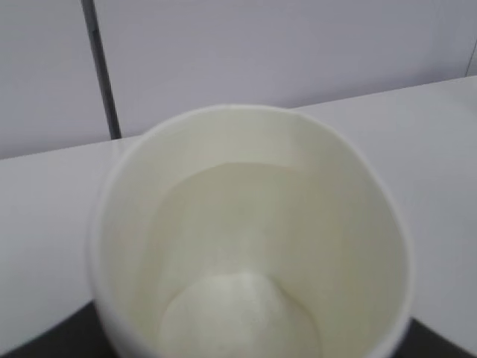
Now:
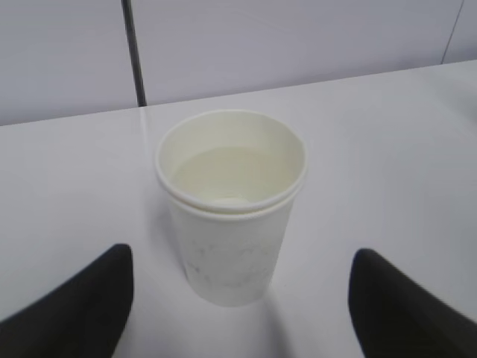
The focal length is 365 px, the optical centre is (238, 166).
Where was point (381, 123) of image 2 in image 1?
[413, 149]
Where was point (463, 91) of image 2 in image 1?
out of view
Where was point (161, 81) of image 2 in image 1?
[138, 106]
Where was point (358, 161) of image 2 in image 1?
[396, 202]
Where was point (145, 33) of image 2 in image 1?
[116, 48]
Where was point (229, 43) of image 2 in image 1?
[222, 58]
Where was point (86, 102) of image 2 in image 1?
[43, 135]
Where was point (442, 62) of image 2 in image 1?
[465, 75]
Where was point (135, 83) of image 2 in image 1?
[106, 110]
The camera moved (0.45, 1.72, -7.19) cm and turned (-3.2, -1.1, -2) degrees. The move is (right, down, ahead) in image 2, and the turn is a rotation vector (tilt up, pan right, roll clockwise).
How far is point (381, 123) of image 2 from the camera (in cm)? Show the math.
In image 1: (413, 149)
Lens distortion: small
With the camera's turn undone = (413, 149) rotated by (3.2, 1.1, 2) degrees = (423, 135)
Shift in x = 423 - 381 = 42 px
Pixels from centre = 423 - 238 = 185 px
Depth = (focal length * move right - pixels from centre * move ahead) / shift = (365 * 0.45 - 185 * (-7.19)) / 42 = (164.25 - (-1330.15)) / 42 = 1494.4 / 42 = 35.6 cm
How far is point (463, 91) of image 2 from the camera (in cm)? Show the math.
In image 1: out of view, so can't triangulate
Estimated depth: about 41.1 cm
